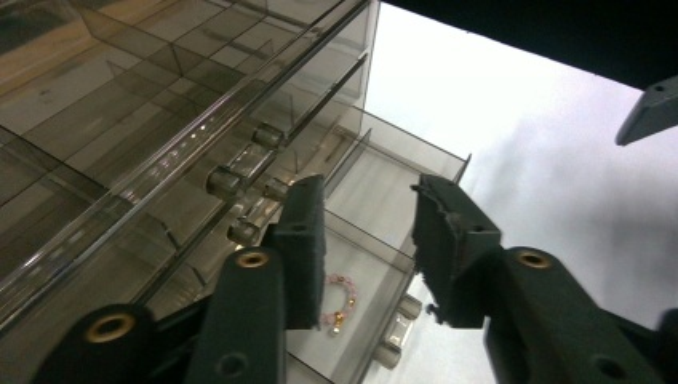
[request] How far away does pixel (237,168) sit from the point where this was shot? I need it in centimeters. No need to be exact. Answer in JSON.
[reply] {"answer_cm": 12}
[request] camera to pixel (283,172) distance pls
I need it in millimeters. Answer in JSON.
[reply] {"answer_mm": 162}
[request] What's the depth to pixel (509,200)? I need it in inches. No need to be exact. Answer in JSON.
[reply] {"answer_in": 9}
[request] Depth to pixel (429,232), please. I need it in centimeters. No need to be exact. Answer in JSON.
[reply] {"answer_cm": 9}
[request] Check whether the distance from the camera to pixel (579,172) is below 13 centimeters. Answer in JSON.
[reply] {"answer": false}
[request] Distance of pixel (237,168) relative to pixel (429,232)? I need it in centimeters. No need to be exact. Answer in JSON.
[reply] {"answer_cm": 7}
